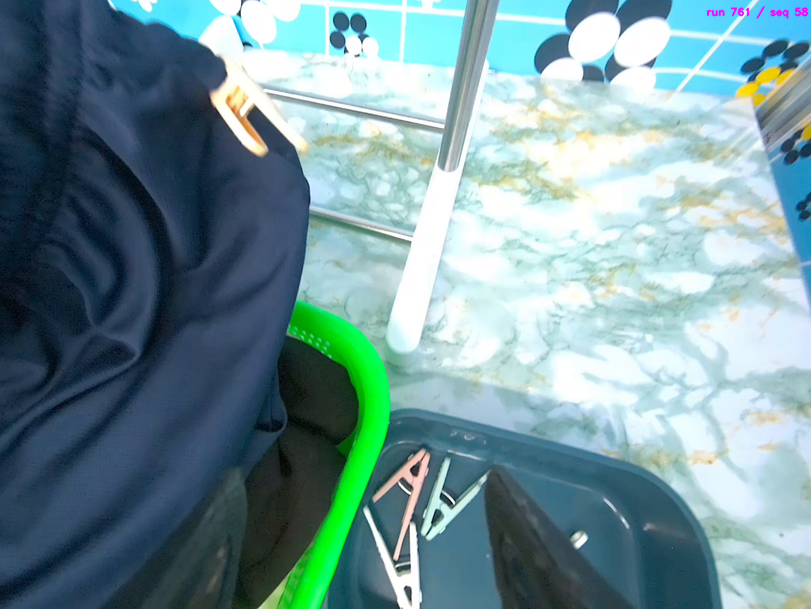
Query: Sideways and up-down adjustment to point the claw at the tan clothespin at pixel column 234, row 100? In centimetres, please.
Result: left 5.9, then up 8.6
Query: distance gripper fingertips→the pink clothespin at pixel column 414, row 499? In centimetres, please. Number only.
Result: 23.7
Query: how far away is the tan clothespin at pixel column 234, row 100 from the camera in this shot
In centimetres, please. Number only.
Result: 16.9
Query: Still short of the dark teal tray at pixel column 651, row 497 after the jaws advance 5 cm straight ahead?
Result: yes
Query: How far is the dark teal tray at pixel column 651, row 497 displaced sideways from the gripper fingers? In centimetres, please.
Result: right 22.3
